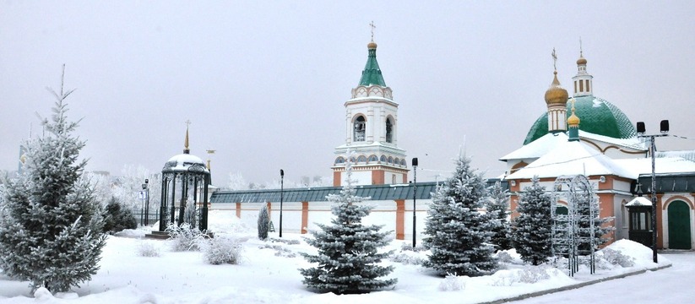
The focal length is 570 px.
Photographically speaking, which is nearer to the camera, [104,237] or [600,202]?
[104,237]

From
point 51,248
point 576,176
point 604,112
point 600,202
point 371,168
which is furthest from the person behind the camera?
point 371,168

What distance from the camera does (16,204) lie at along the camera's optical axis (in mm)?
10336

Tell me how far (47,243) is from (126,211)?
25747 mm

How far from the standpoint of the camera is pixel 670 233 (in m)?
29.5

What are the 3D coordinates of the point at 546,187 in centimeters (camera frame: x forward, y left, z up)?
(2866, -1006, -181)

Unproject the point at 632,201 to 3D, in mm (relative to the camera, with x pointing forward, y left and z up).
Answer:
(27875, -14012, -2425)

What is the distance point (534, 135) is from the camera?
4397 cm

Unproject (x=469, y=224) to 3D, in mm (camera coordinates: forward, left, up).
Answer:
(15992, -3425, -2034)

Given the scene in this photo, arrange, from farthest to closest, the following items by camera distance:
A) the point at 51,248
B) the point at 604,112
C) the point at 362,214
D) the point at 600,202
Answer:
the point at 604,112
the point at 600,202
the point at 362,214
the point at 51,248

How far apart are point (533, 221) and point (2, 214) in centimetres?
1585

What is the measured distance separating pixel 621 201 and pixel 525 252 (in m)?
12.1

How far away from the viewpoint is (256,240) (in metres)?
27.9

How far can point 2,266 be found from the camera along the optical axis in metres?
10.2

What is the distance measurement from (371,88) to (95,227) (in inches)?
1660

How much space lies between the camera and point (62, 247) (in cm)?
1024

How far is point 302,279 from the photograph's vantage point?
1348cm

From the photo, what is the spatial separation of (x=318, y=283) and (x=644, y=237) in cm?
2128

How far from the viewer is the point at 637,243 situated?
24.5m

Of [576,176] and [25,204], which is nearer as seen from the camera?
[25,204]

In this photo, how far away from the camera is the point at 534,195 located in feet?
65.6

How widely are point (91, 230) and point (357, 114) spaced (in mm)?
41728
